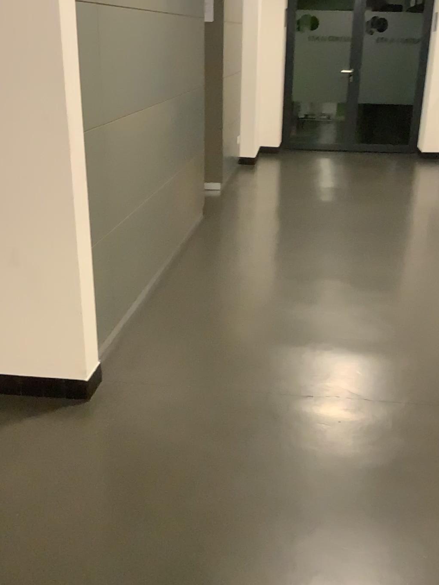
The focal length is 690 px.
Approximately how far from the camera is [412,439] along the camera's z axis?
2.71 metres

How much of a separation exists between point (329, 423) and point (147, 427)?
744 mm

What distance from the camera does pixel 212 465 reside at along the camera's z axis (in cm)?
255

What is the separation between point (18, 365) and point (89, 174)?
2.91ft

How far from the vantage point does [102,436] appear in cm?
273

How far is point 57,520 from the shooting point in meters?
2.25

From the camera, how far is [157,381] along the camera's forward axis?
3175mm

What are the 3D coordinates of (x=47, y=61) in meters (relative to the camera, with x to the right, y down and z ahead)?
(-0.62, -0.84, 2.53)

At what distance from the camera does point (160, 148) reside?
428cm

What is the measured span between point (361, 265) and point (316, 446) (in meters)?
2.34

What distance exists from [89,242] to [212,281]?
1507 mm

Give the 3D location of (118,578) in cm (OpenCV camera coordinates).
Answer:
(-29, 84, 201)

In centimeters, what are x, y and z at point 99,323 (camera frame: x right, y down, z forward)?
(-58, 15, 336)

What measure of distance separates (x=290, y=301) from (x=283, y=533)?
2.08 meters

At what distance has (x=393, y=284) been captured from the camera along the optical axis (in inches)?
173

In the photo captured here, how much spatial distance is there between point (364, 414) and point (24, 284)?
4.99 ft

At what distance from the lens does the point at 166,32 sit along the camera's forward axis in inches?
170

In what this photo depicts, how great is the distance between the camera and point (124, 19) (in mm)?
3400
